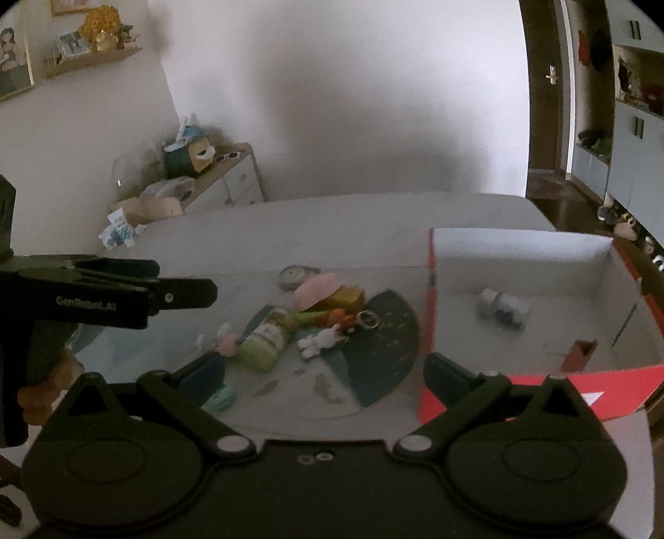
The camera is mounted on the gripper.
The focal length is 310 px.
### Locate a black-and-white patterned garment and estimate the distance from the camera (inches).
I'd need a view that shows the black-and-white patterned garment, and this one doesn't.

### Report the point-to-point distance between the surface at (294, 243) and the surface at (153, 151). Tell me briefly.
About 33.4 in, straight-line.

### What's the camera's distance to the surface at (166, 193)? Answer in a sentence.
It's roughly 31.6 in from the lens.

### How far away from the viewer does the bunny at (319, 341) sit? Tell me briefly.
Around 14.0 in.

### Point to the cluttered low dresser, then give the depth in inches.
(233, 174), 41.4 in

